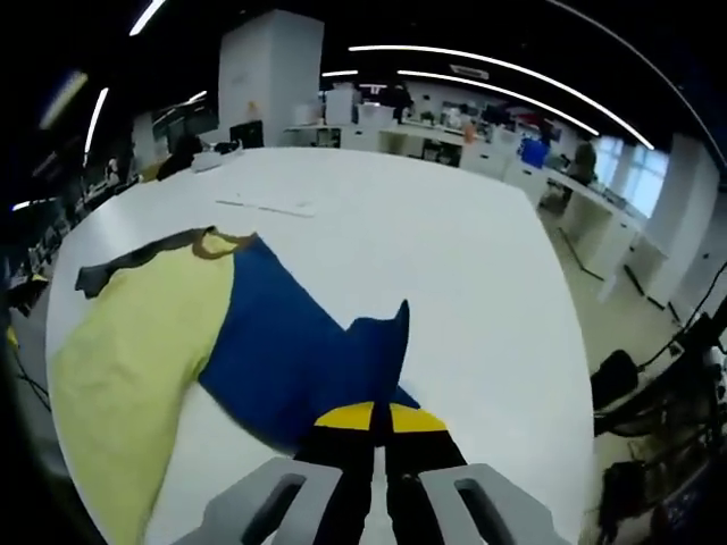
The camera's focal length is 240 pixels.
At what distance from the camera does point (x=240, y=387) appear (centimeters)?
15.9 cm from the camera.
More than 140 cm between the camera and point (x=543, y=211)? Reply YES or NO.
YES.
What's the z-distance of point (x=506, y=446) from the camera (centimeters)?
That's 14.5 cm.
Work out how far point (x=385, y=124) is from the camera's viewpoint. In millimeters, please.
1959 mm, roughly.
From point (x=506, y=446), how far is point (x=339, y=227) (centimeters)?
Around 35.6 cm, point to point.
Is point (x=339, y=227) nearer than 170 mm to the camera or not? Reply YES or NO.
NO.
